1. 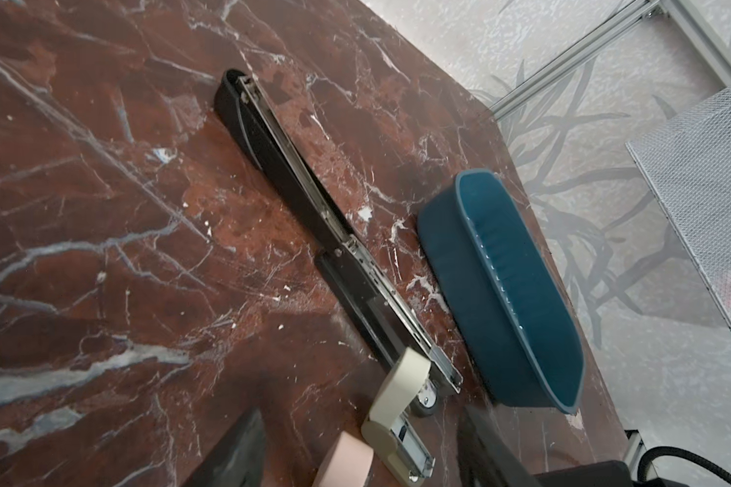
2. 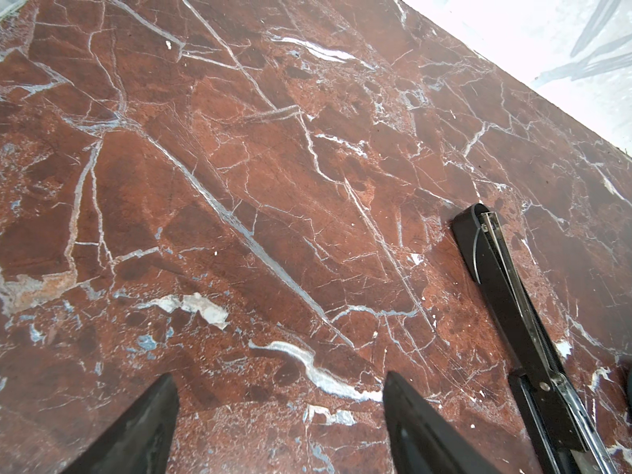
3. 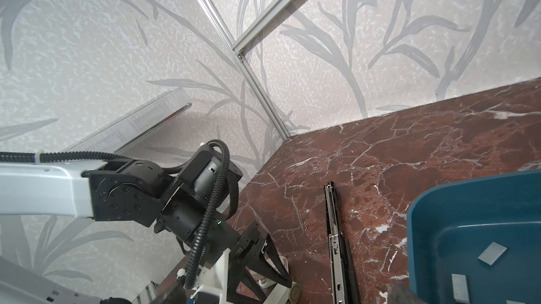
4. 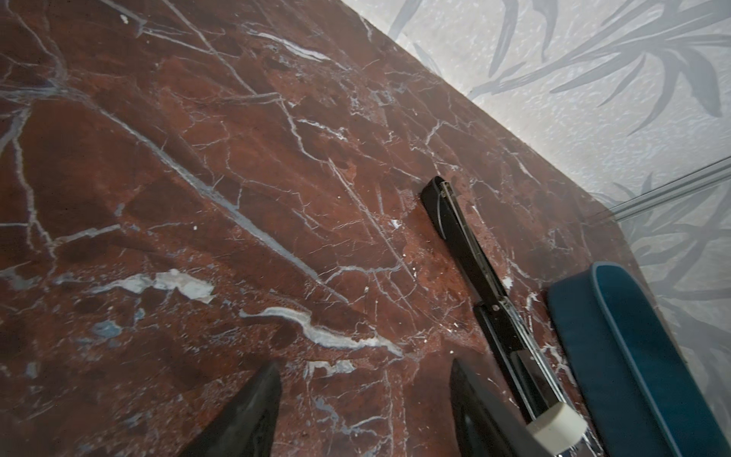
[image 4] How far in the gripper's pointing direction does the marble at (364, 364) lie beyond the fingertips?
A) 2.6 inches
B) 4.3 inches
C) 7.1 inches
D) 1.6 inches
A)
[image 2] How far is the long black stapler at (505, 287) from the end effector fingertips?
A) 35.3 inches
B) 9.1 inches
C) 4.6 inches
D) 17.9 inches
B)
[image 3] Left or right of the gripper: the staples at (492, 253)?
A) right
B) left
A)
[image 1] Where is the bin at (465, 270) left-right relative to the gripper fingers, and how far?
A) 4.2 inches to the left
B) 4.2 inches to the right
B)
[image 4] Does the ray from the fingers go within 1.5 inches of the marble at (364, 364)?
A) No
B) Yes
A)
